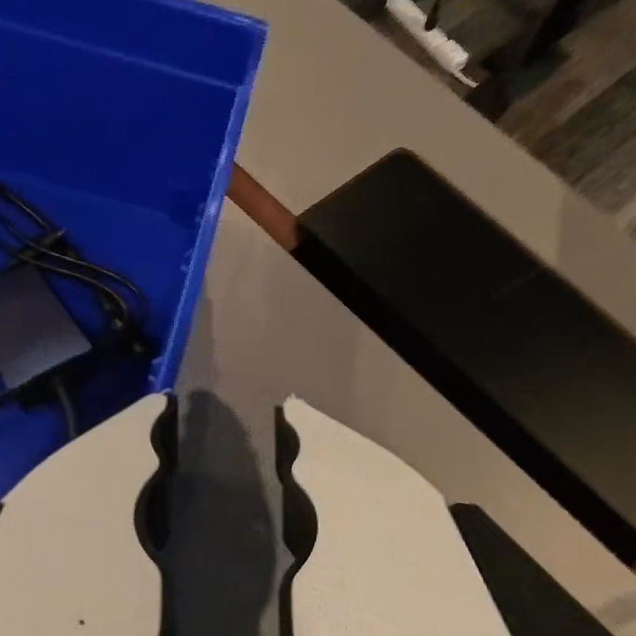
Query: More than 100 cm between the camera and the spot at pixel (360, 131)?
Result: nope
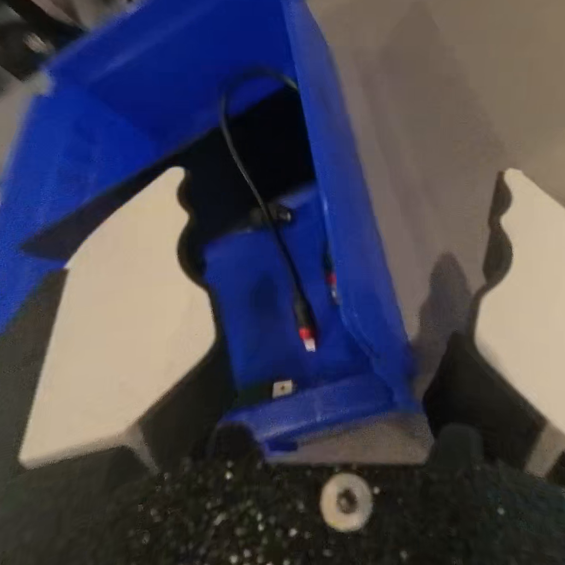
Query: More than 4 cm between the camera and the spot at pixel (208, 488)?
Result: yep
